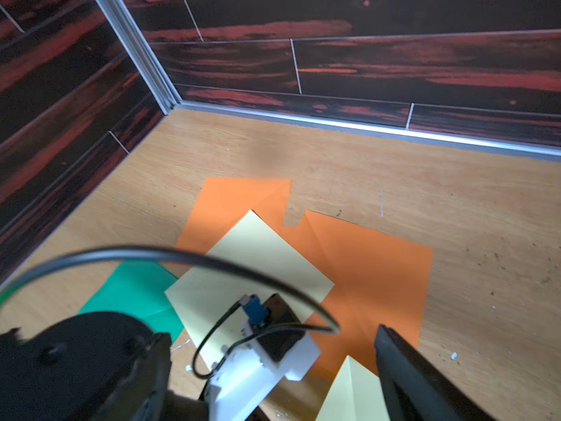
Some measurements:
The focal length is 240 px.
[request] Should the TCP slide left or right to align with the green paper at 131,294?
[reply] Left
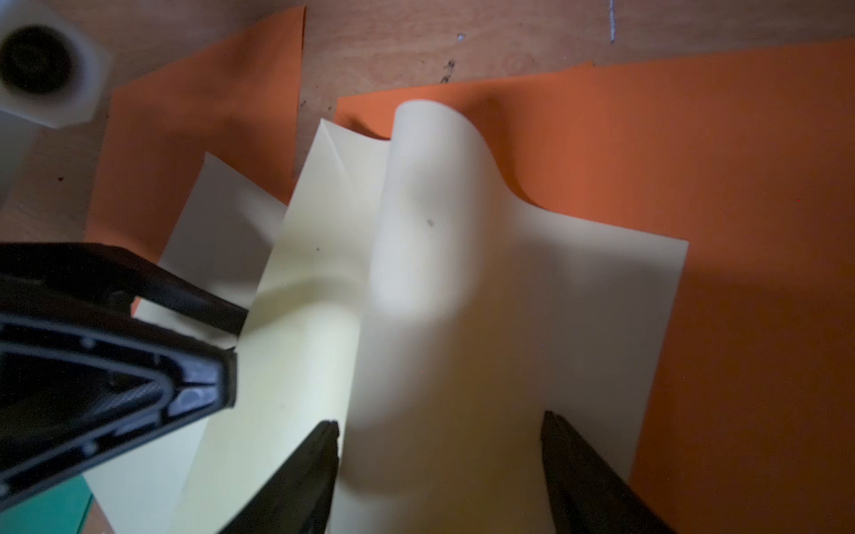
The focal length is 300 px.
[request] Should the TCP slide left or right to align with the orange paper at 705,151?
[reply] Right
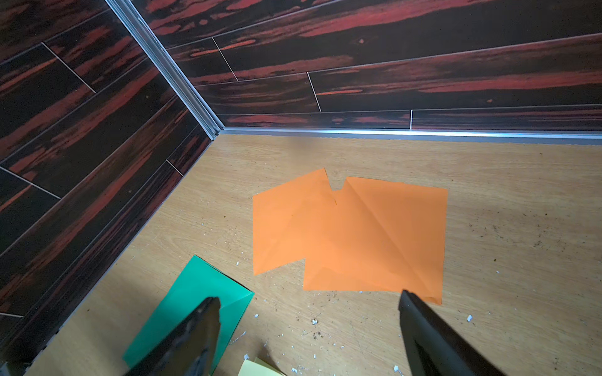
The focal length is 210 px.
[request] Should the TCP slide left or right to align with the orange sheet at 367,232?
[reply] Right
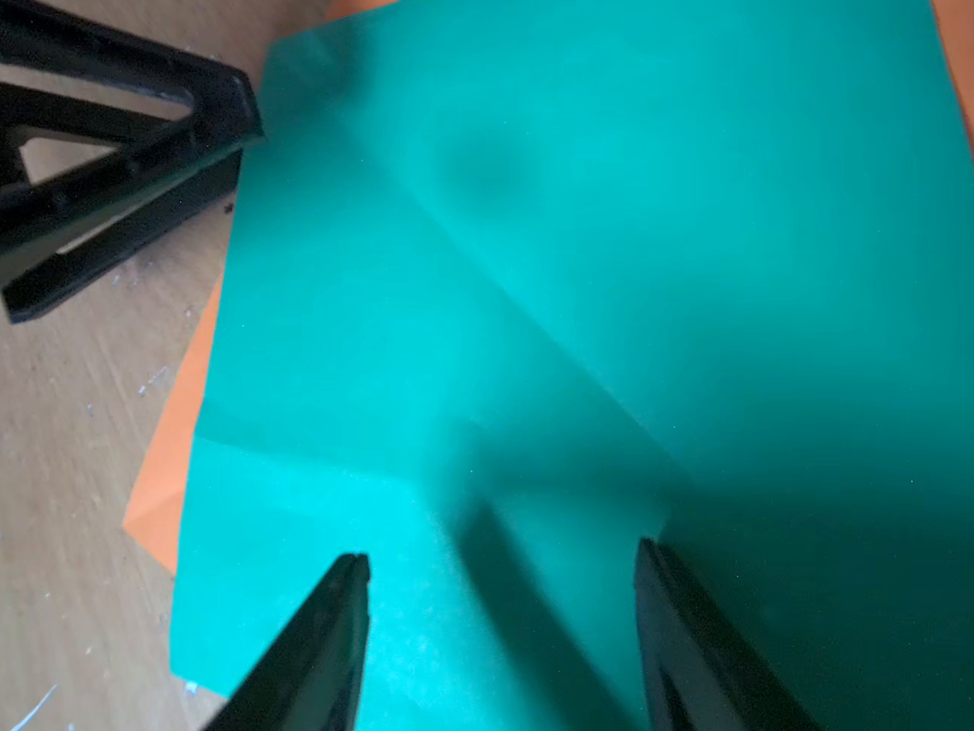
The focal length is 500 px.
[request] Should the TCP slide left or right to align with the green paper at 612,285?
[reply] Right
